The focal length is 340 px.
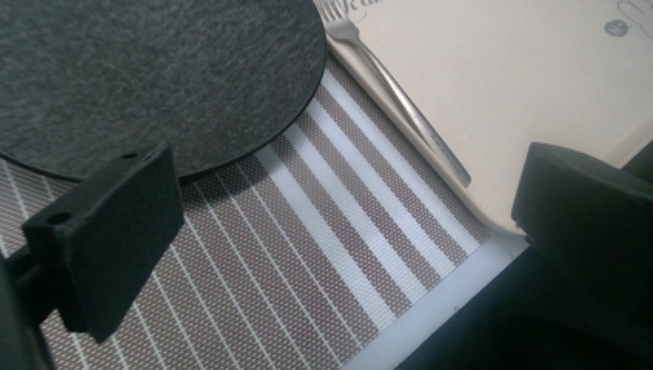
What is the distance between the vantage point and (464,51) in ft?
0.852

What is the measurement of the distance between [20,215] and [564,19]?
1.387ft

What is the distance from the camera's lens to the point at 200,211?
0.178 m

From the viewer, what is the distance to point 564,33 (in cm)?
29.0

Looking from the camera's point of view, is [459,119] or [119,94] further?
[459,119]

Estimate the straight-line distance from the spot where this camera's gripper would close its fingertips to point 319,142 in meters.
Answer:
0.104

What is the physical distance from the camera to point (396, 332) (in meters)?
0.167

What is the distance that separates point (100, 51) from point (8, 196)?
0.323ft

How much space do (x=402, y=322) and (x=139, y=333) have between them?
0.125 m

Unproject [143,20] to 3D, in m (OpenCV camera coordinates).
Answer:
(-0.120, -0.108, 0.219)

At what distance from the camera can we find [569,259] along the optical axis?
0.243 ft

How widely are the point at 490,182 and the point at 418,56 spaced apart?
0.356 feet

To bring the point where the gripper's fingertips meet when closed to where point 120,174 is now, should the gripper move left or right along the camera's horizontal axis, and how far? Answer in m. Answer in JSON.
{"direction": "left", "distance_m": 0.045}

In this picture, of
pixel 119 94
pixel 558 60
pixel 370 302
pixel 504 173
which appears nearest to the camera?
pixel 370 302

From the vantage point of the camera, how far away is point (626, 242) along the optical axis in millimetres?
63

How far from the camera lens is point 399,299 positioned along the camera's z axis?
6.86 inches

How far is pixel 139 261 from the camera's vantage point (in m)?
0.070

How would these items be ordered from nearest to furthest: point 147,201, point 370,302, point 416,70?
point 147,201 < point 370,302 < point 416,70

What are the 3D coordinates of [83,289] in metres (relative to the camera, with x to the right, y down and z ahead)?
(-0.041, 0.017, 0.056)

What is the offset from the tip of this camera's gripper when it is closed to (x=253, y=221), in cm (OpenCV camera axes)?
(-4.4, 2.4, 7.3)

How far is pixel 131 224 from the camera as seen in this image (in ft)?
0.219

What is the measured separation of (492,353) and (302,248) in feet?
0.362

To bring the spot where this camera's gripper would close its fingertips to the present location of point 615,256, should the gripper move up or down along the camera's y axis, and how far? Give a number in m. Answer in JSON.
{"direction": "down", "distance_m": 0.019}

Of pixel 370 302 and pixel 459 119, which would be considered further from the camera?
pixel 459 119

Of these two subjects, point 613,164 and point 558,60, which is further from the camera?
point 558,60

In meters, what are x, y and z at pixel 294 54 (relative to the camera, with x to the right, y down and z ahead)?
(-0.020, -0.083, 0.212)

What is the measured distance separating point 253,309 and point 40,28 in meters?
0.210
